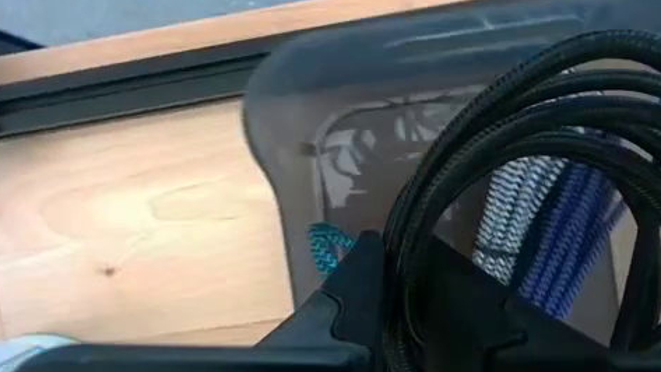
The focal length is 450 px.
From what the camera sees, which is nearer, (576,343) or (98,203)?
(576,343)

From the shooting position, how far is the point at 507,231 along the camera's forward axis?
0.514 ft

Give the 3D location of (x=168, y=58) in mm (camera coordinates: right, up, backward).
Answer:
(-68, 54, -189)

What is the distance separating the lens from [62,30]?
37.91 inches

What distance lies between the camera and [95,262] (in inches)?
8.12

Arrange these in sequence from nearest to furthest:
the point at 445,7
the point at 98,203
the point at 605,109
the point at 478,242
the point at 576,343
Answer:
1. the point at 576,343
2. the point at 605,109
3. the point at 478,242
4. the point at 445,7
5. the point at 98,203

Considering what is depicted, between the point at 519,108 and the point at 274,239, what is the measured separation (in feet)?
0.415

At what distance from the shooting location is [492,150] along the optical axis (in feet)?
0.338

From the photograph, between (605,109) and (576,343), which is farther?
(605,109)

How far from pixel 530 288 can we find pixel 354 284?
0.334 feet

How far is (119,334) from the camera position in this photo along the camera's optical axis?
20.6 cm

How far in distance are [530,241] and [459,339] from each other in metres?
0.100

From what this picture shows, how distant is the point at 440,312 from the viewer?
7.8 centimetres

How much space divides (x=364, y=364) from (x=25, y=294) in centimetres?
21.8

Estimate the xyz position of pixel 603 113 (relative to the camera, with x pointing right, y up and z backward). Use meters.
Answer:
(0.062, 0.016, -0.100)

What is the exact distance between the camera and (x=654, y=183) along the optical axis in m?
0.104

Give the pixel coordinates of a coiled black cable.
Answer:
[559, 143]

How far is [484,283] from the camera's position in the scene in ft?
0.251
